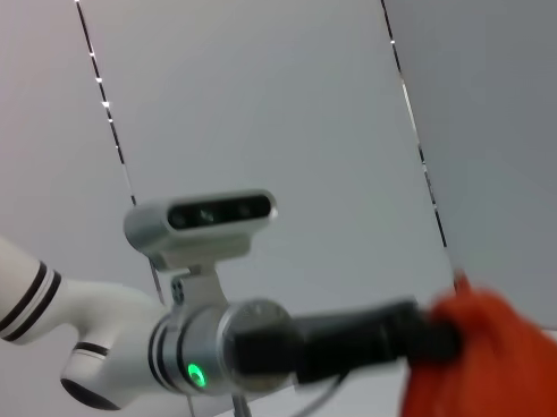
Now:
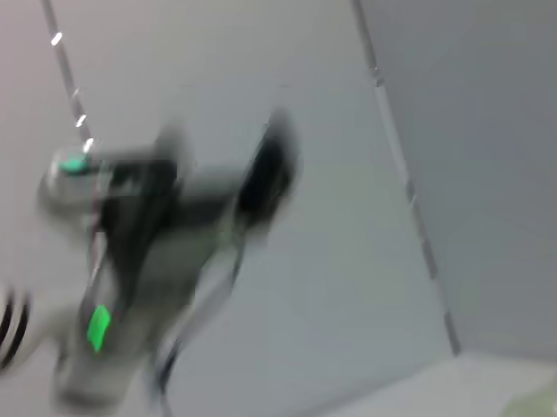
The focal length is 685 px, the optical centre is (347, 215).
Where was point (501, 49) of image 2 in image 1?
[530, 8]
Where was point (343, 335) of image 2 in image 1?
[354, 291]
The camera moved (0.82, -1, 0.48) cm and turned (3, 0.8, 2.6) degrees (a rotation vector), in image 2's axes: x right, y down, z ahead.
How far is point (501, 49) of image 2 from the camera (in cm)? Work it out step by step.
In image 1: (530, 8)
Lens distortion: small
With the camera's turn undone = (530, 8) rotated by (-3, -0.8, -2.6) degrees = (509, 40)
Shift in y = 40 − 49 = -9 px, too small to triangulate
Depth ≈ 74.3 cm
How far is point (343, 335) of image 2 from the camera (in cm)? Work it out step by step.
In image 1: (354, 291)
Lens distortion: small
With the camera's turn undone = (354, 291) rotated by (-3, -0.8, -2.6) degrees = (349, 327)
Shift in y = 327 − 335 = -8 px, too small to triangulate
Depth ≈ 93.5 cm
